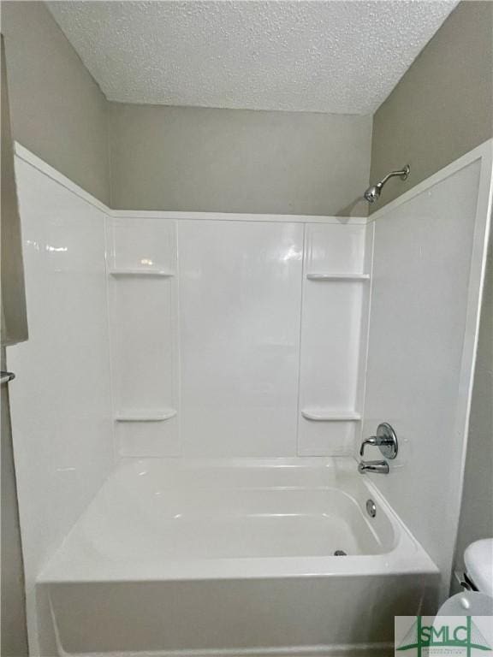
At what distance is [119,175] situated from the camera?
1.61m

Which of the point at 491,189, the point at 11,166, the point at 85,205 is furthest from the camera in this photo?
the point at 85,205

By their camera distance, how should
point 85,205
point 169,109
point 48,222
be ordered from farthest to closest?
point 169,109, point 85,205, point 48,222

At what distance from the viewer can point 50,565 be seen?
1054 mm

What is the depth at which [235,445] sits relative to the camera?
179 centimetres

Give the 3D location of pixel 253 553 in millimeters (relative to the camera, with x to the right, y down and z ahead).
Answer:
(36, 1127, 1519)

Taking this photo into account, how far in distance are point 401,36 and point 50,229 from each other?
147 centimetres

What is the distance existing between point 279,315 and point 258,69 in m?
1.12

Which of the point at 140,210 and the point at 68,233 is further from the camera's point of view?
the point at 140,210

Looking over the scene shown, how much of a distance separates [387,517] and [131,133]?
7.29 feet

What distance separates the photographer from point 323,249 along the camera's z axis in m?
1.69

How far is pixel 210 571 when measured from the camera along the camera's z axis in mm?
1045

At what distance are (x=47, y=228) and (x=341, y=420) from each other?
1680 mm

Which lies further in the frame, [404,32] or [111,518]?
[111,518]

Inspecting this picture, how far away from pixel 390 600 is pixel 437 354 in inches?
35.1

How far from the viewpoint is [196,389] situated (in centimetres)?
174

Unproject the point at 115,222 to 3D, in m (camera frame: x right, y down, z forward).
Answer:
(-0.70, -0.56, 1.62)

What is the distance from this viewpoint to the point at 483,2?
0.91 meters

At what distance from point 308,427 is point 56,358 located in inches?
53.1

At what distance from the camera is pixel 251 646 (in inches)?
42.5

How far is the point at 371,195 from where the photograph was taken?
4.62 feet

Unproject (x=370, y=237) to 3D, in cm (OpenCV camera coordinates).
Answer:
(67, -50, 165)

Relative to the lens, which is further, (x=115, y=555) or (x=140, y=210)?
(x=140, y=210)
